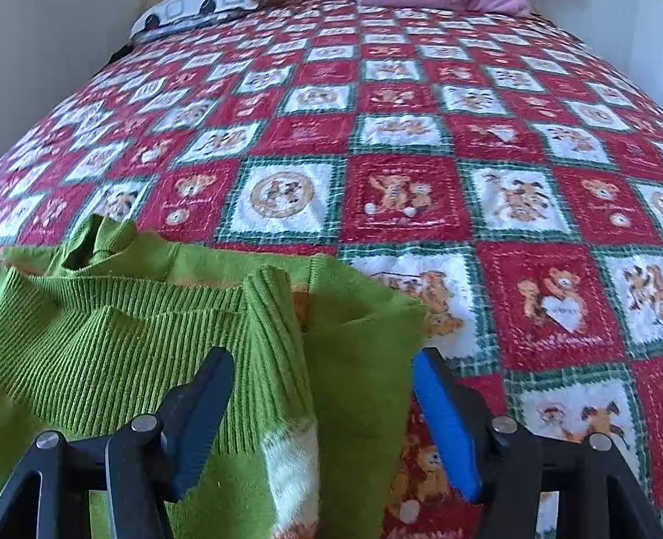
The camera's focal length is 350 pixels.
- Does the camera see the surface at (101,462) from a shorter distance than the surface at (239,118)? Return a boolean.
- True
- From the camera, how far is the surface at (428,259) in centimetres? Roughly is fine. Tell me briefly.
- Maybe 21 centimetres.
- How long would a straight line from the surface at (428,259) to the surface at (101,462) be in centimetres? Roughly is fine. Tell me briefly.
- Best guess: 20 centimetres.
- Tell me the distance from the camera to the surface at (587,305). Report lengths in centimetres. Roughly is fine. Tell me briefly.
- The depth is 18 centimetres.
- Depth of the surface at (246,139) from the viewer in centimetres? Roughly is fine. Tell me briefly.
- Close to 33 centimetres.
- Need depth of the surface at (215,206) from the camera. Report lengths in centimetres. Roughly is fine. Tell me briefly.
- Somewhere near 27 centimetres.
